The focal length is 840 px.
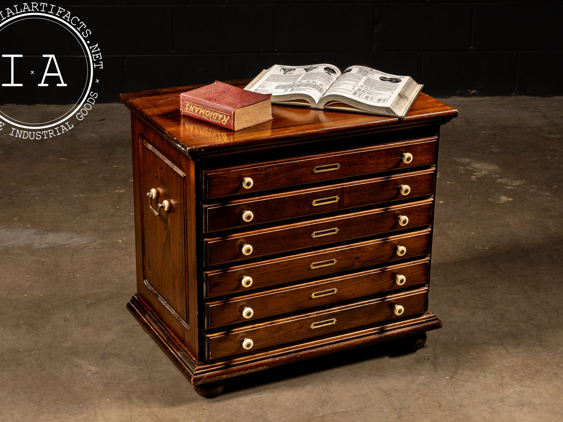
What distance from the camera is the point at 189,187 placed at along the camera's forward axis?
2603 millimetres

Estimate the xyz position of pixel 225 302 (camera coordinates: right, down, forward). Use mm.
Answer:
(-184, 303, 2756)

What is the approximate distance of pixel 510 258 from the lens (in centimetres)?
392

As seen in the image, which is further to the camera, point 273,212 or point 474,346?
point 474,346

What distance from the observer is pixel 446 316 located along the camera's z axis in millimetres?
3436

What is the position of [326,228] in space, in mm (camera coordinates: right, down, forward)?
(150, 60, 2820)

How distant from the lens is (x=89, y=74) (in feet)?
19.7

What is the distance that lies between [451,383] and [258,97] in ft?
4.04

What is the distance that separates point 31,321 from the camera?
334cm

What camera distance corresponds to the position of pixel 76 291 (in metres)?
3.58

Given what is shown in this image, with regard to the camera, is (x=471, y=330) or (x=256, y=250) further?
(x=471, y=330)

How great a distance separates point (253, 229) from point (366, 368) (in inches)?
29.5

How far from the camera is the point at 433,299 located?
3563mm

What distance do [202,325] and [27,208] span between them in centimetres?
194

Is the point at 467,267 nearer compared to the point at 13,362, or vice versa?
the point at 13,362

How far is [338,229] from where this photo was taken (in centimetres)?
284

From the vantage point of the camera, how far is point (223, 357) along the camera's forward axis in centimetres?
284

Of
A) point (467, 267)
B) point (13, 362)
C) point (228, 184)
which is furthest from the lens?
point (467, 267)

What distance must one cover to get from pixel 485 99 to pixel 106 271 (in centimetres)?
369

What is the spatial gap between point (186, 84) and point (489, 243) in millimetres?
2795

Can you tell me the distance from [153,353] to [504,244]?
1.84 meters

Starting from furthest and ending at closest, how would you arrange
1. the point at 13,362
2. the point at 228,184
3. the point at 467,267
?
the point at 467,267, the point at 13,362, the point at 228,184

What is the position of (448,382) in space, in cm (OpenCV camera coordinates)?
(60, 62, 299)
